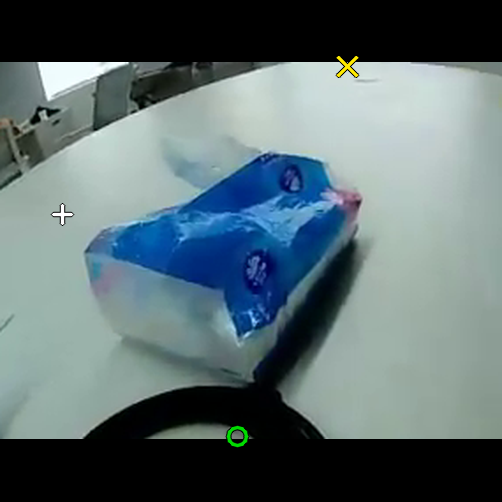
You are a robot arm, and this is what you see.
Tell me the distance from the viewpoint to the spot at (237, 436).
139 mm.
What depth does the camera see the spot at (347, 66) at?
1164 mm.
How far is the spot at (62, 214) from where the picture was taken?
417 mm.
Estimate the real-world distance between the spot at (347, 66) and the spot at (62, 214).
1095 mm.
